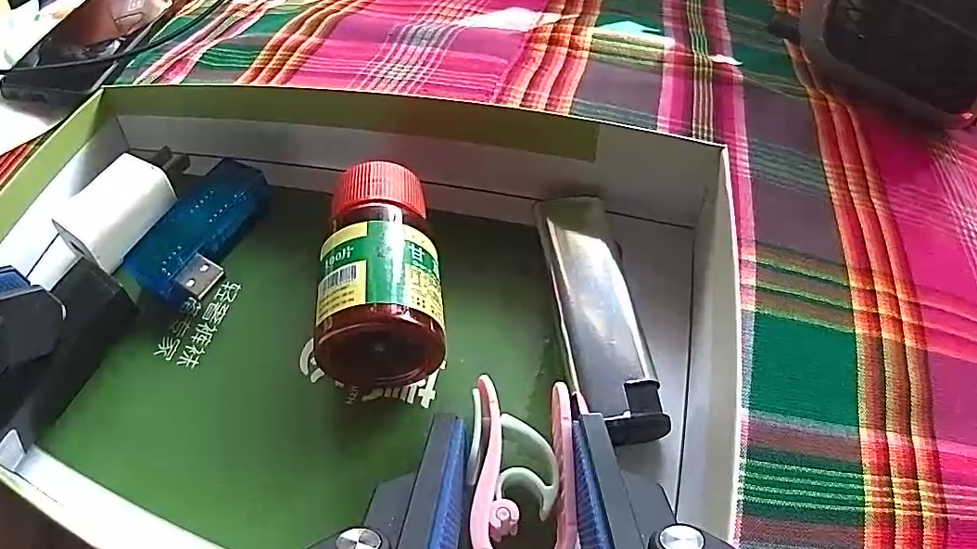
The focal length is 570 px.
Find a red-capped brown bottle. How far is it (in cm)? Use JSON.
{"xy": [381, 269], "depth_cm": 12.8}
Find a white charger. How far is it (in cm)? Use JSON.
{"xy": [111, 214], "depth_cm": 15.5}
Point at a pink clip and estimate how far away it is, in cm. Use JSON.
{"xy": [520, 501], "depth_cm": 11.7}
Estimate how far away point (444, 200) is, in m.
0.183
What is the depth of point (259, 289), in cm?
16.2
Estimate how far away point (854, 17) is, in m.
0.227
